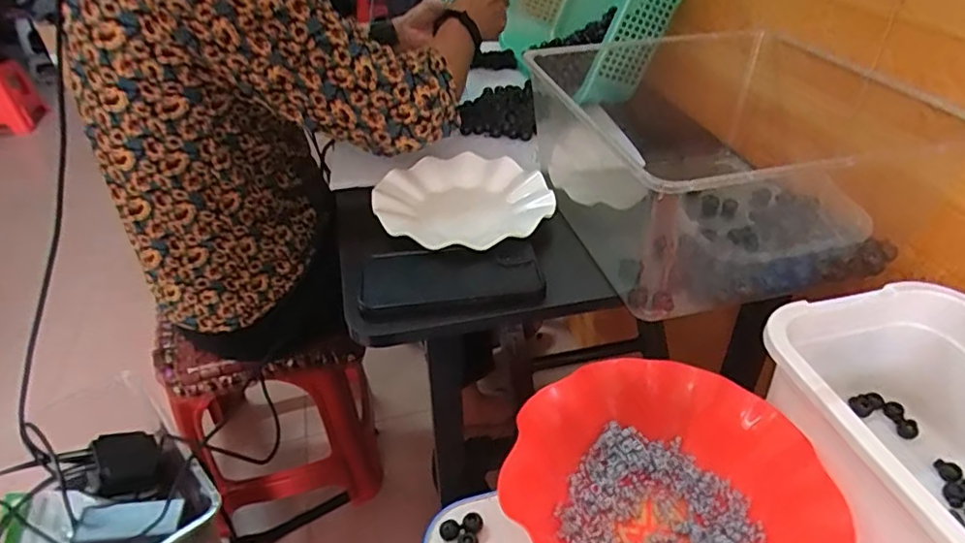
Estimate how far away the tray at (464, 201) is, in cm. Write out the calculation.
Edge pixels: (370, 201), (556, 201)
Actual span ≈ 19.8 cm
Apparent span = 556 - 370 = 186 px
Focal length ≈ 580 px
Depth = focal length × actual span / apparent span = 580 × 19.8 / 186 = 61.7 cm
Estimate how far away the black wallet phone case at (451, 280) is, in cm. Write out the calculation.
Edge pixels: (359, 292), (542, 272)
Actual span ≈ 16.8 cm
Apparent span = √((542 - 359)² + (292 - 272)²) = 184 px
Depth = focal length × actual span / apparent span = 580 × 16.8 / 184 = 53.0 cm
